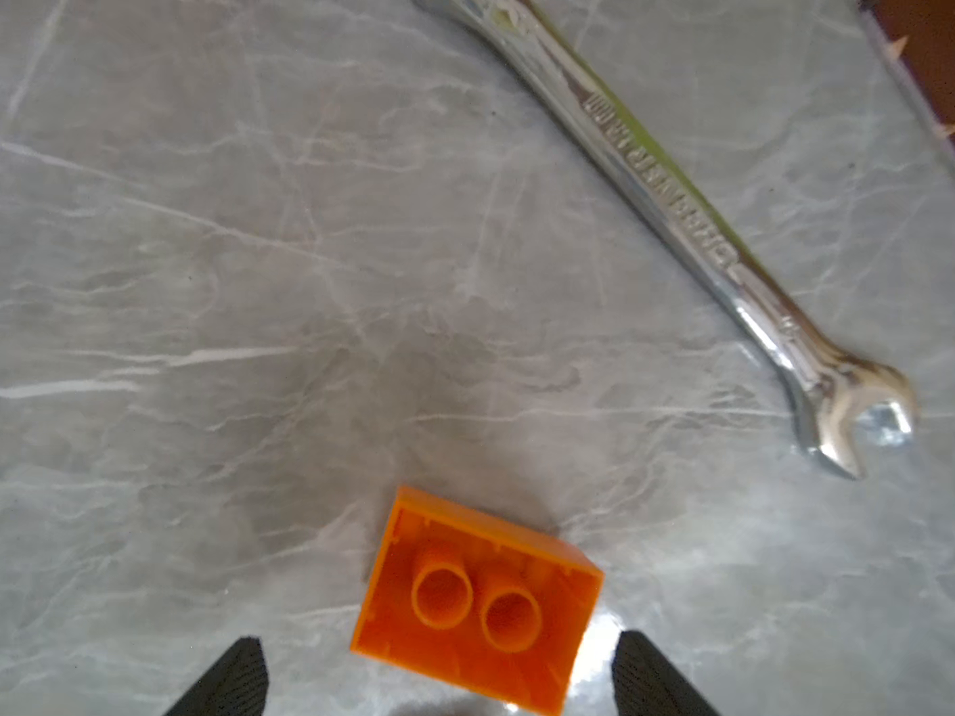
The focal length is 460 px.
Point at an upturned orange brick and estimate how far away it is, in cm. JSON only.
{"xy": [475, 605], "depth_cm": 10.6}
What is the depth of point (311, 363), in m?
0.12
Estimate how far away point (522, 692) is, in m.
0.10
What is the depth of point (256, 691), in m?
0.10
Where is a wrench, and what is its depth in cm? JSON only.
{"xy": [689, 232], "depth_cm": 11.9}
